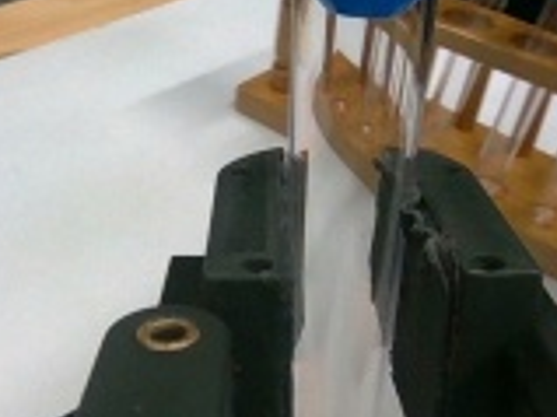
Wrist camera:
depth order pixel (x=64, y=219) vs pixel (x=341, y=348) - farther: Pixel (x=64, y=219)
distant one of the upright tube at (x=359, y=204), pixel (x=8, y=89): Pixel (x=8, y=89)
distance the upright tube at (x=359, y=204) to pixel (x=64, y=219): 0.257 metres
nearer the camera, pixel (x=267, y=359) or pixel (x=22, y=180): Pixel (x=267, y=359)
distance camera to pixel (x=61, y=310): 0.277 metres
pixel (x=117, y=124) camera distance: 0.377 metres
